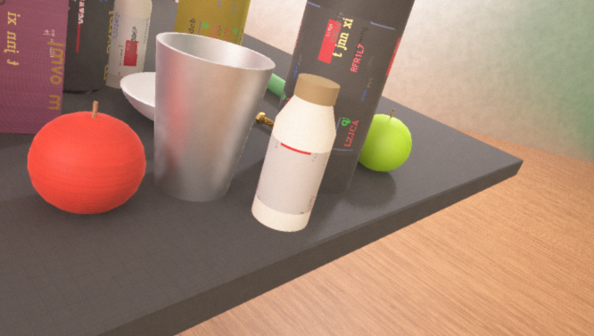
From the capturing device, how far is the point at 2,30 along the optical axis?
0.308 meters

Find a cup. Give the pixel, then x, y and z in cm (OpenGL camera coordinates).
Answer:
(203, 112), at (-6.2, 3.7, -28.8)

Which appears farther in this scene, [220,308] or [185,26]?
[185,26]

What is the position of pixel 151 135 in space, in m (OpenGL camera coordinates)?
(-0.137, 0.031, -0.409)

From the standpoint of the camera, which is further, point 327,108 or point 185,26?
point 185,26

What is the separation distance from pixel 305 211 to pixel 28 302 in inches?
7.03

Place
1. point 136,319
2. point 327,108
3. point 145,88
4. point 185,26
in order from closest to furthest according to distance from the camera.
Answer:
1. point 136,319
2. point 327,108
3. point 145,88
4. point 185,26

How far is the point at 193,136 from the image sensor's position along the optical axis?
0.297 m

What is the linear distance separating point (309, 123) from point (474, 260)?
1.575 metres

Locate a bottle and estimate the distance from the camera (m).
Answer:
(129,20), 0.470 m

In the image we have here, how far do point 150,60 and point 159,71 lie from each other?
0.387 metres

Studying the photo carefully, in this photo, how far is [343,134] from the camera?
372 millimetres

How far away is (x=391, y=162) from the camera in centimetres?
45.7

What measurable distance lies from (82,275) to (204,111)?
121mm

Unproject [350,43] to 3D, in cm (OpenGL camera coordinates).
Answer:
(4.2, 9.9, -33.8)

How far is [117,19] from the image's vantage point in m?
0.467

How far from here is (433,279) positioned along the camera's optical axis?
57.85 inches

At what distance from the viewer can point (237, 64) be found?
1.139 ft

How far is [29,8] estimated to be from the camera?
0.309m
